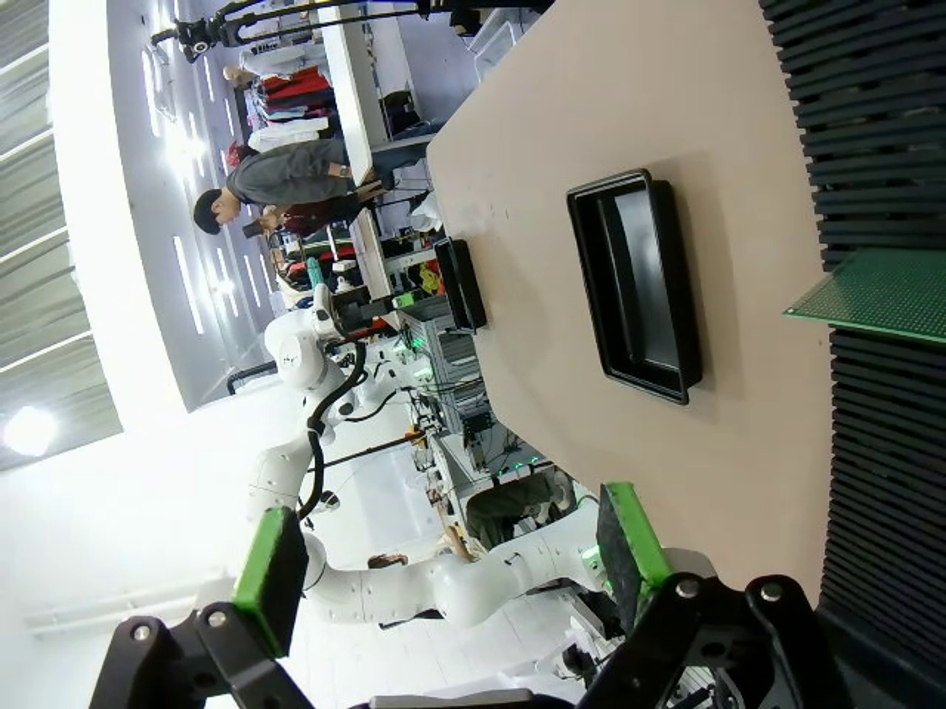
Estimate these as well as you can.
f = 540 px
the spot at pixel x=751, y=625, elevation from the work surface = 21.3 cm
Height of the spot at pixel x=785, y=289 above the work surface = 0.0 cm
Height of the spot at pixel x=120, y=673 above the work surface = 33.3 cm
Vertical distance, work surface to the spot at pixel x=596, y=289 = 2.4 cm
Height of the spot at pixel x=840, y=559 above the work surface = 1.8 cm
